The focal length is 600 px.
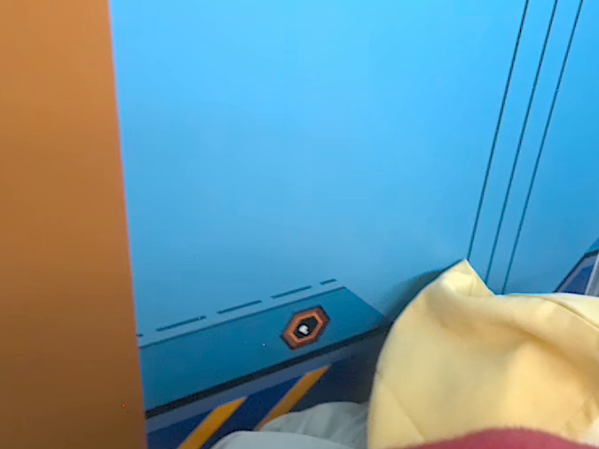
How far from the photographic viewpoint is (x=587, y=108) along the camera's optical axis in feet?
1.943

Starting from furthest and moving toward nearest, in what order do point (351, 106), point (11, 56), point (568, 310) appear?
point (351, 106), point (568, 310), point (11, 56)

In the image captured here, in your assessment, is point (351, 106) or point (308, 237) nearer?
point (351, 106)

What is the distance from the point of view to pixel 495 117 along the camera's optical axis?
54.3 cm

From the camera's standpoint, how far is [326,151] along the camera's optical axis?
1.595 feet

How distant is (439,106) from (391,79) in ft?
0.195

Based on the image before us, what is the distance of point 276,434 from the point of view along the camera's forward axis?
1.654ft

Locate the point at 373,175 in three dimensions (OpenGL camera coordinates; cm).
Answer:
(6.5, 4.0, -51.9)

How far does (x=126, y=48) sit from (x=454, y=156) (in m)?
0.285

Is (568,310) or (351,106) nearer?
(568,310)

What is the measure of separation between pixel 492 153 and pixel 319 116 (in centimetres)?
19.7

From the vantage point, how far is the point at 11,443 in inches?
20.24

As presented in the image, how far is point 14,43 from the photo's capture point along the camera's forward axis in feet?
1.227

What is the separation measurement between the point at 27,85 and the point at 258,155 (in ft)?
0.463

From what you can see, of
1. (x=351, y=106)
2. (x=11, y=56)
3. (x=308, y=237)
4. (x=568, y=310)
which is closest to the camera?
(x=11, y=56)

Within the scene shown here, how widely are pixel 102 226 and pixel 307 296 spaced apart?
0.596 ft

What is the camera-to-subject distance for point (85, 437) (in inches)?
21.26

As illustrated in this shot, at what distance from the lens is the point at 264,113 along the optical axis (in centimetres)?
44.9

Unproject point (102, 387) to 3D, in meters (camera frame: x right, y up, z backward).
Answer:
(-0.135, -0.112, -0.521)

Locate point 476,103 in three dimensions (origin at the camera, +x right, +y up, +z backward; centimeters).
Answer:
(15.9, 10.4, -52.3)

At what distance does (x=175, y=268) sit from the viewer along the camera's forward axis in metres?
0.490
